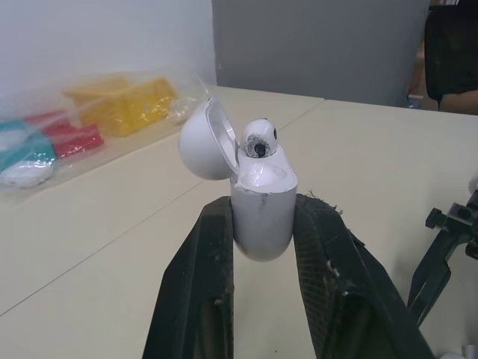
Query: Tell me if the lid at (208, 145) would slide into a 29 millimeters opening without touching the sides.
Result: Yes.
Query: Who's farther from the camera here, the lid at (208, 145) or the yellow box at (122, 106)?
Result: The yellow box.
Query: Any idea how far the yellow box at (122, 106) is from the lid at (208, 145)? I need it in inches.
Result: 17.4 inches.
